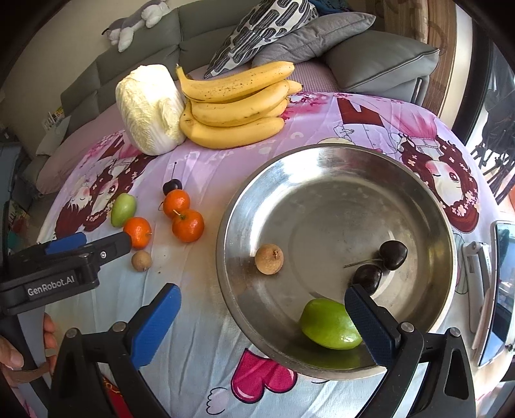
Tell me the x, y and z of the longan as seen from the camera, in m, with x right, y down, z forward.

(0.007, 0.028, 0.166)

